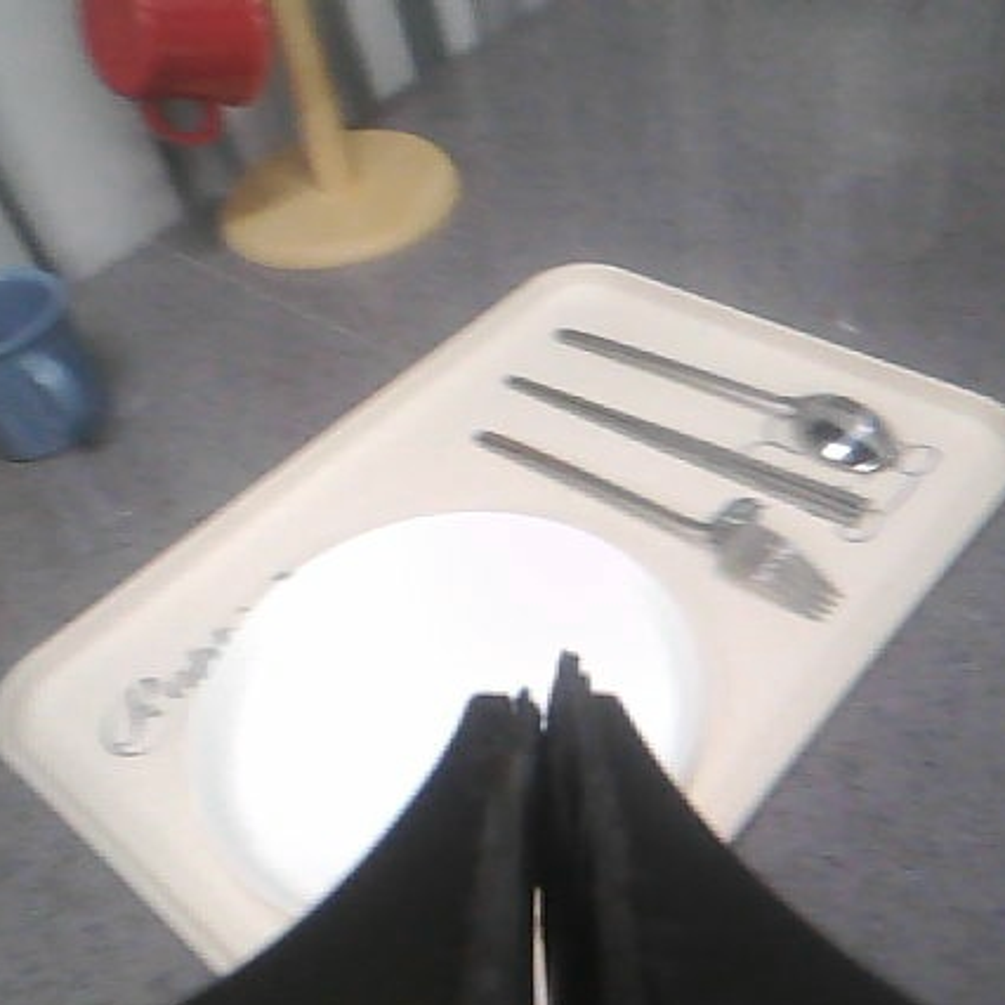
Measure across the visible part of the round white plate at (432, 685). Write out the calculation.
Actual size ~ 18.1 cm
Edge pixels: (189, 779), (665, 596)
Apparent size = sqrt((665 - 189)**2 + (779 - 596)**2) = 510 px
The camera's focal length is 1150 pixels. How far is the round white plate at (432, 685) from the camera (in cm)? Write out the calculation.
Distance = focal length * actual size / apparent size = 1150 * 18.1 / 510 = 40.8 cm
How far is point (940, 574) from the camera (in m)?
0.45
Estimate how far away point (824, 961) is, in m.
0.07
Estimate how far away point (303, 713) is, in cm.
43.2
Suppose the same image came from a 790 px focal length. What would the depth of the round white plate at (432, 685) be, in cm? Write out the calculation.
Distance = focal length * actual size / apparent size = 790 * 18.1 / 510 = 28.0 cm
